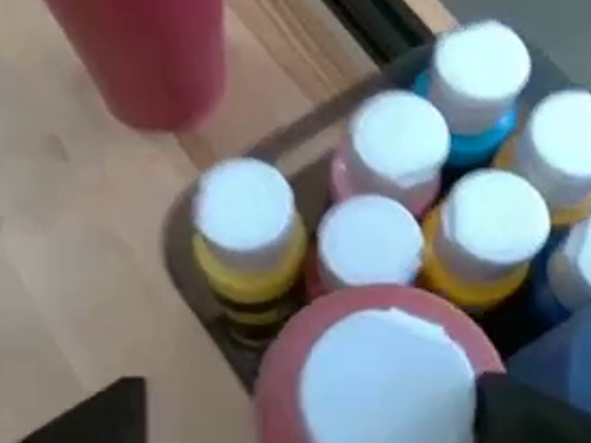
What is the depth value of the taller red bottle at pixel (383, 409)? [millimetres] Reply in plain English.
Answer:
I'd estimate 106 mm.
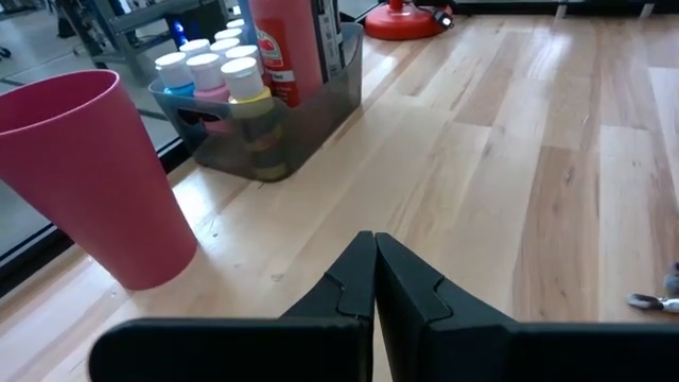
What is the depth value of the spot at pixel (471, 104)? [millimetres] Reply in plain English.
Answer:
I'd estimate 372 mm.
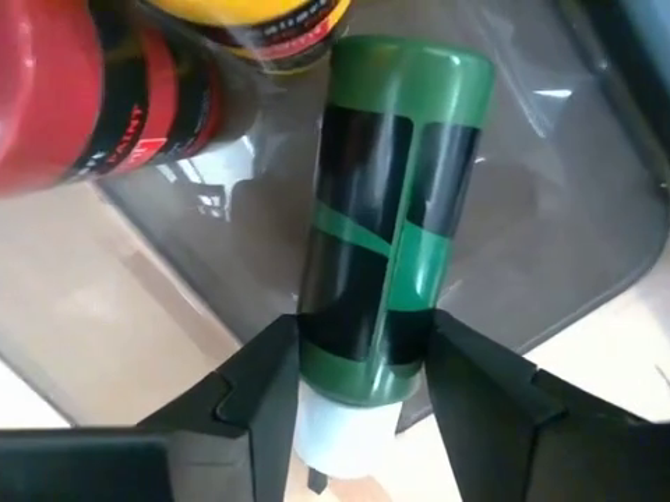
What is the depth value of the spot at pixel (501, 247)? [millimetres] Reply in plain English.
Answer:
I'd estimate 129 mm.
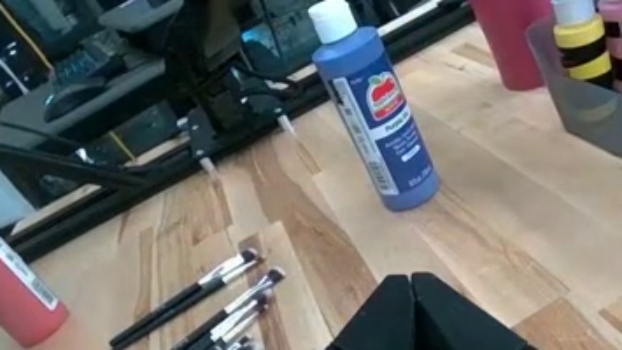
What is the depth value of the spot at pixel (270, 270)? [millimetres] Reply in plain English.
Answer:
I'd estimate 447 mm.
